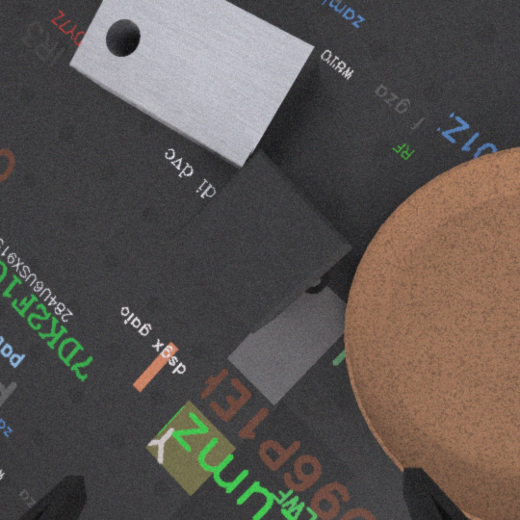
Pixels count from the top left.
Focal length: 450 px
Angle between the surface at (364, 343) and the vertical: 64 deg
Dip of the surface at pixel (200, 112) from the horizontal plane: 0 deg
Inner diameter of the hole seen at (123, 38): 1.5 cm
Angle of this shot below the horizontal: 78 deg
